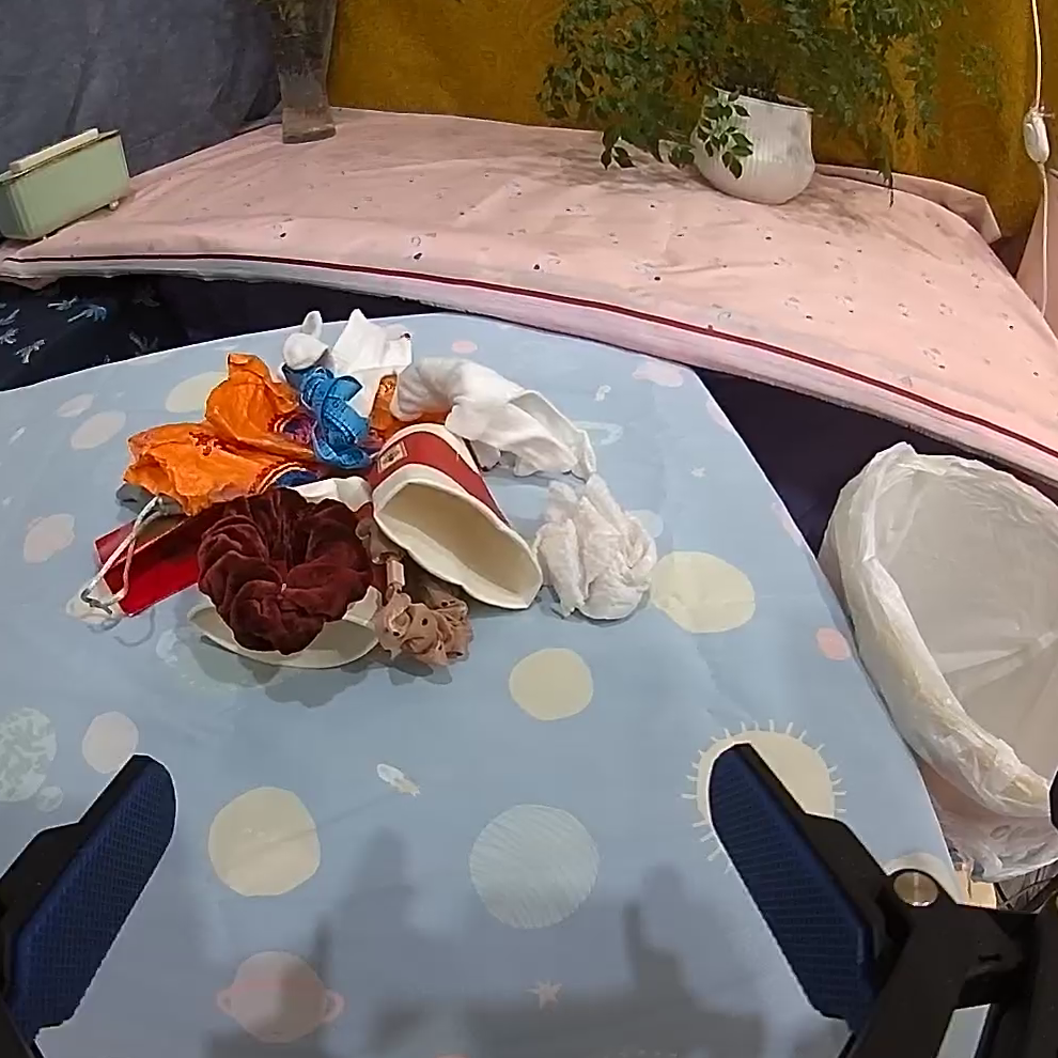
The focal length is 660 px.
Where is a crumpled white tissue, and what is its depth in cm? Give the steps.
Position in the image: (593, 553)
Endpoints: (541, 558), (651, 540)
Size in the image = √((651 - 541)² + (558 - 540)²) = 111 px
Physical size ≈ 5.1 cm
Distance = focal length × physical size / size in the image = 660 × 5.1 / 111 = 30.3 cm
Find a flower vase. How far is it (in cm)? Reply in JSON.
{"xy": [305, 82], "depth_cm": 90.9}
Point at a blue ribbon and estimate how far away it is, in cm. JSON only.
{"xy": [335, 408], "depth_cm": 32.6}
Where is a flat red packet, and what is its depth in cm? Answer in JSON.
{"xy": [148, 563], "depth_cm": 30.8}
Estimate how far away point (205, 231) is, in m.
0.587
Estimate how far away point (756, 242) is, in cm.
54.7
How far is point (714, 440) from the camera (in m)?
0.381
